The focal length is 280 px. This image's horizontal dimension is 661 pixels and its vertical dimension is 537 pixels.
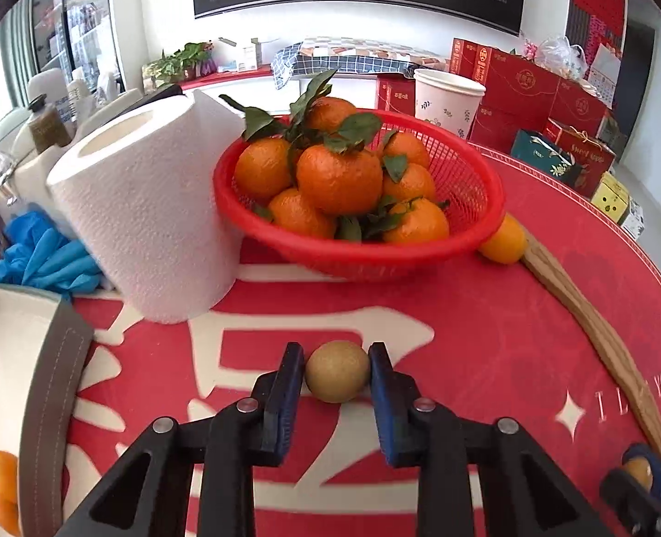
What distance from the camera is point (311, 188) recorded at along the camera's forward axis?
0.402ft

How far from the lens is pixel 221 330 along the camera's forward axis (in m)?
0.135

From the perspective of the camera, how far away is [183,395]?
112 millimetres

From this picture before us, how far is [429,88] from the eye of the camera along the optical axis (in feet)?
0.672

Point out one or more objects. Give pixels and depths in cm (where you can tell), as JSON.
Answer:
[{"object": "paper towel roll", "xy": [148, 206], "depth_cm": 9.0}, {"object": "red mat", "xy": [480, 335], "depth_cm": 13.2}, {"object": "white grey-rimmed box", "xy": [47, 381]}, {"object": "red mesh basket", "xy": [388, 252]}, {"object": "small round brown-green fruit", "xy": [337, 374], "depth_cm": 9.9}]

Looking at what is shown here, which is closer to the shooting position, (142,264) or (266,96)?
(142,264)

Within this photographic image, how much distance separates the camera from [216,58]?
4.077 feet

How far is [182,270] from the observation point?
4.67 inches

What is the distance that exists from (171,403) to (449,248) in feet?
0.465

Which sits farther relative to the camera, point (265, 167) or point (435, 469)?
point (265, 167)

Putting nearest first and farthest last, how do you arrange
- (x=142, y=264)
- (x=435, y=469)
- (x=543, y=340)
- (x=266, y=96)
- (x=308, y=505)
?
(x=435, y=469) < (x=308, y=505) < (x=142, y=264) < (x=543, y=340) < (x=266, y=96)

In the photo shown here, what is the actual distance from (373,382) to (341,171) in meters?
0.086

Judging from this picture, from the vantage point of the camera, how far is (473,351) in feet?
0.415

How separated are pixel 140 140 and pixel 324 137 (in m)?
0.083

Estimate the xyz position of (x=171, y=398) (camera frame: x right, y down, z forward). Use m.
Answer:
(-0.077, 0.061, 0.110)

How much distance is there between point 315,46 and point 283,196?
4.520 feet

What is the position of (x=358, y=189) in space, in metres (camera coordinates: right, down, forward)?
(0.012, -0.035, 0.120)

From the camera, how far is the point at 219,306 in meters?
0.145
